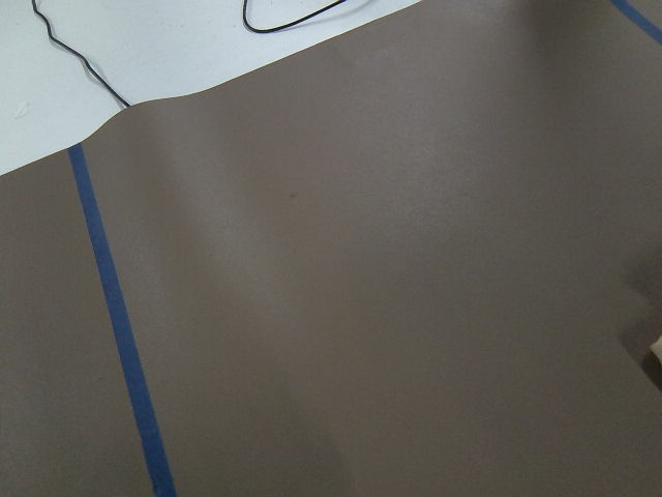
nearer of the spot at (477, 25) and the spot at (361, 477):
the spot at (361, 477)
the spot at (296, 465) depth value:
23.0 cm
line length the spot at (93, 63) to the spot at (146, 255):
36.1 cm
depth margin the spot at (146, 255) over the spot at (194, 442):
5.3 cm
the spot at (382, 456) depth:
22.8 cm
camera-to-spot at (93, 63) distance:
53.9 cm
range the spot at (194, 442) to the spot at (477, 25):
33.5 cm
